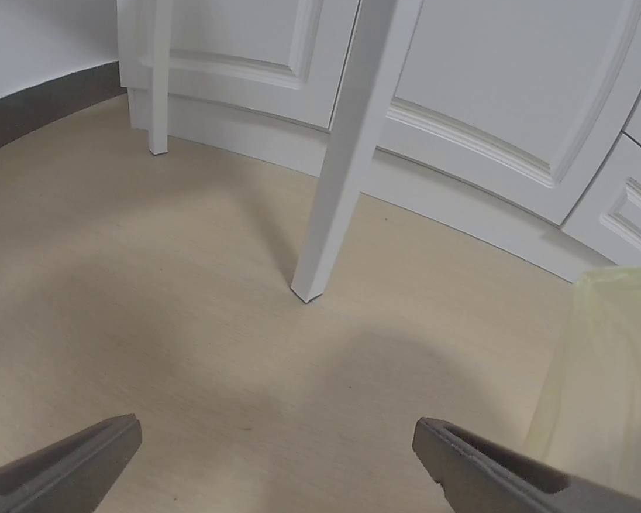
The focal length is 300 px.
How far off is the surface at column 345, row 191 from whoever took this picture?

Roughly 22.0 centimeters.

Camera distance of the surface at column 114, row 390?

Somewhere near 18.4 centimeters.

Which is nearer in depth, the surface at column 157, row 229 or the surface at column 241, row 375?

The surface at column 241, row 375 is nearer.

